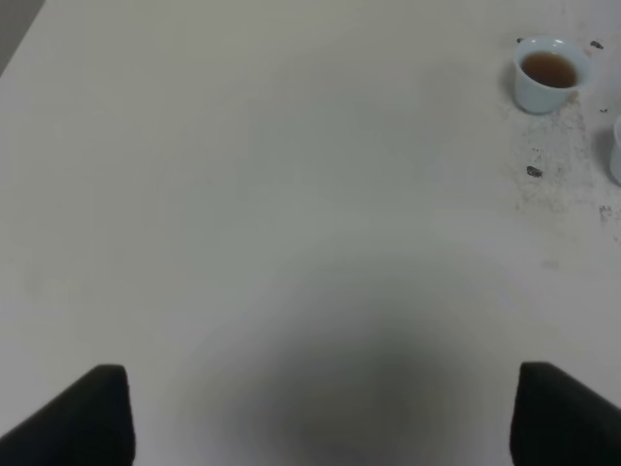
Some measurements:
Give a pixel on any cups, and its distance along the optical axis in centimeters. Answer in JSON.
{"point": [545, 82], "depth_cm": 45}
